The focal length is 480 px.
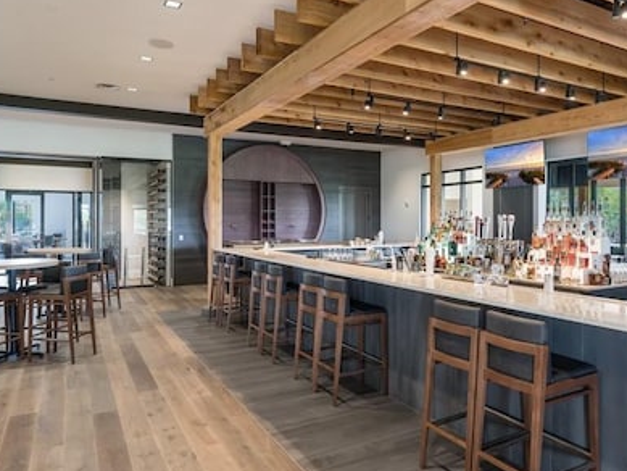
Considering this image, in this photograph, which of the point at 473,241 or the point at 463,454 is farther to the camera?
the point at 473,241

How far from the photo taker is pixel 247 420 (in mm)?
3314

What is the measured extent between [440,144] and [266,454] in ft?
27.0

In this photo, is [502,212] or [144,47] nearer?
[144,47]

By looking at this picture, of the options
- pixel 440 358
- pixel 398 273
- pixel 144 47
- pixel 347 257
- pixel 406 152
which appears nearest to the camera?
pixel 440 358

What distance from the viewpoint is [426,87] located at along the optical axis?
234 inches

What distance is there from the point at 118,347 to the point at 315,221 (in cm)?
648

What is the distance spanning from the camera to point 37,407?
361cm

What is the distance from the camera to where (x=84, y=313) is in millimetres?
6910

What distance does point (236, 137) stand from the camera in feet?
33.4

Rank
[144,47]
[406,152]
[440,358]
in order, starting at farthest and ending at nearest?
1. [406,152]
2. [144,47]
3. [440,358]

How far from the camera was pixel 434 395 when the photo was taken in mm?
3217

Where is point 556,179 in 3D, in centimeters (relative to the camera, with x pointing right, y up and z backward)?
(440, 100, -834)

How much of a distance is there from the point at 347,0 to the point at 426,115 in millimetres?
4732

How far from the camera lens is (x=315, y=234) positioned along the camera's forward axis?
1104 cm

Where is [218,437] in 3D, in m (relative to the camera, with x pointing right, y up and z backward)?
(-0.59, -1.27, -3.05)

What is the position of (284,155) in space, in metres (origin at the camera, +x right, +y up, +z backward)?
(-0.61, 1.77, -10.56)

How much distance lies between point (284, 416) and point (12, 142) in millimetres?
7860

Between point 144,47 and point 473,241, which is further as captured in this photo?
point 144,47

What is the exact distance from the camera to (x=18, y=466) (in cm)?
274

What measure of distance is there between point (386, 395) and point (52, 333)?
3739 millimetres

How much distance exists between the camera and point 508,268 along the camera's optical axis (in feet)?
12.8

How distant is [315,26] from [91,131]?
6444 mm
